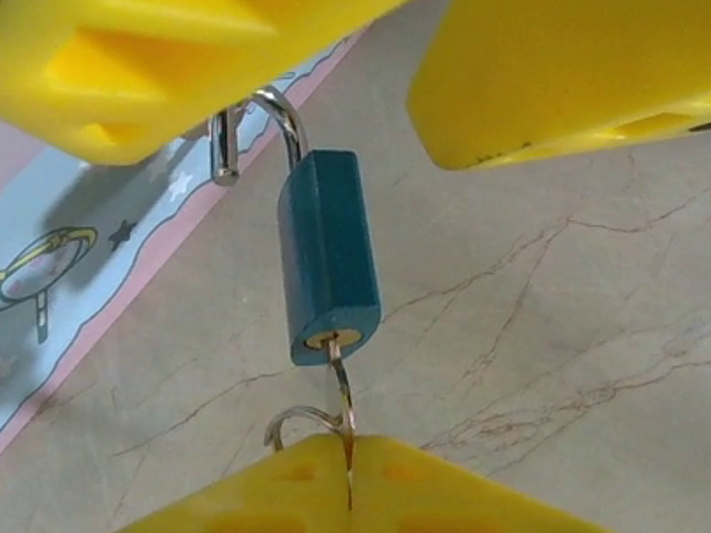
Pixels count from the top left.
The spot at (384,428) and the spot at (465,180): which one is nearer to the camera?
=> spot at (384,428)
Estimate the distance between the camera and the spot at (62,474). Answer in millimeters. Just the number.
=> 129
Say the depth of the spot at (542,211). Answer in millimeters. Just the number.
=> 154
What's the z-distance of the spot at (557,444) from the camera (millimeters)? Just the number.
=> 136
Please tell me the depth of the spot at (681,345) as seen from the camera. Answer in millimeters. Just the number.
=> 144
